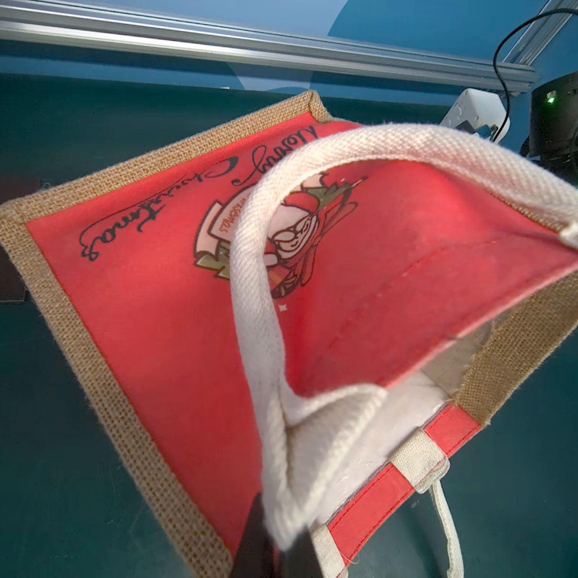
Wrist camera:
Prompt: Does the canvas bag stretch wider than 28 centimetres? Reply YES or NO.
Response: NO.

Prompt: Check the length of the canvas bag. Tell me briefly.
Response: Maybe 29.4 centimetres.

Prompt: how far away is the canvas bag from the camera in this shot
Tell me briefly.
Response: About 8.3 centimetres from the camera.

